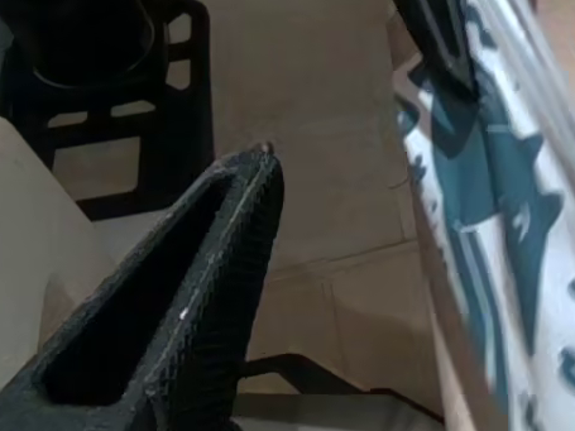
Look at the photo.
Operator: How far from the camera would you say the spot at (x=426, y=139) is?
Robot: 226 mm or so.
Operator: Distance of the spot at (x=161, y=63) from the lens?
Robot: The depth is 640 mm.
Operator: Of the two, the spot at (x=332, y=166) and the spot at (x=229, y=245), which one is farther back?
Robot: My answer is the spot at (x=332, y=166).
Operator: depth of the spot at (x=247, y=188)
Robot: About 110 mm from the camera.
Operator: Give the 3D distance separating the spot at (x=332, y=166) and the spot at (x=247, y=188).
Robot: Roughly 1304 mm.
Operator: Which is the far one, the spot at (x=372, y=245) or the spot at (x=173, y=47)?
Robot: The farther one is the spot at (x=372, y=245).
Operator: Find the distance between the spot at (x=173, y=47) and the spot at (x=161, y=63).
Robot: ~22 mm
